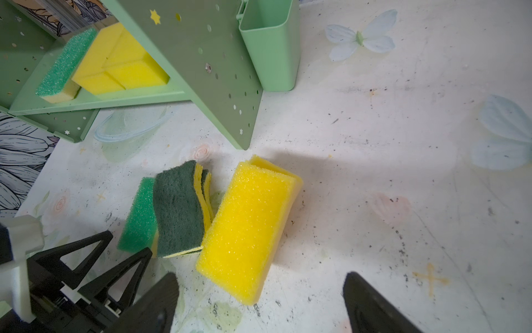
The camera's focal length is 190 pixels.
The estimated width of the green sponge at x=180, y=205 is 7.4 cm.
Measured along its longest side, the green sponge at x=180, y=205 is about 11.1 cm.
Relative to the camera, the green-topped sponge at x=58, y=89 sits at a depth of 27.2 cm.
